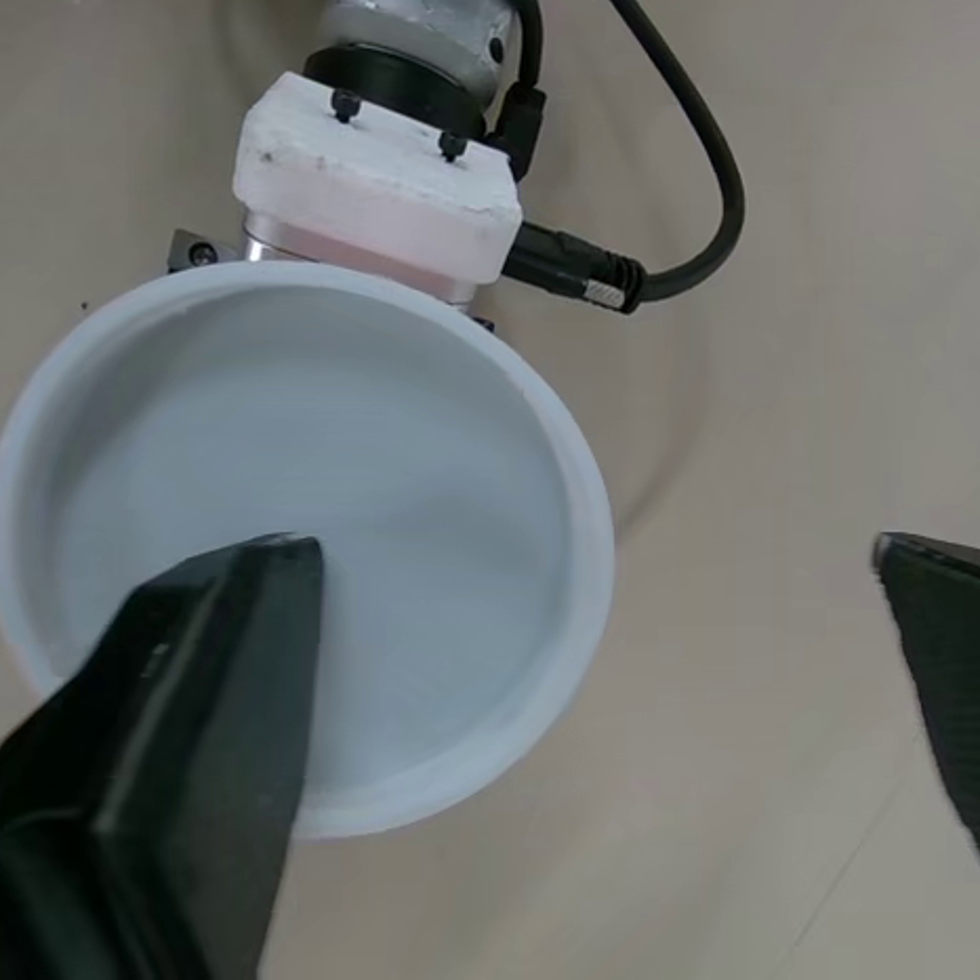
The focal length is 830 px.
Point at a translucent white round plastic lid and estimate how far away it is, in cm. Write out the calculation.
Position in the image: (234, 402)
Edges: (33, 382), (577, 683)
Size in the image = sqrt((577 - 33)**2 + (683 - 382)**2) = 622 px
Actual size ~ 7.1 cm
Distance = focal length * actual size / size in the image = 830 * 7.1 / 622 = 9.5 cm
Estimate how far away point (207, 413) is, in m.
0.097
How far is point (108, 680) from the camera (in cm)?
6.1
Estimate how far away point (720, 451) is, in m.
0.284
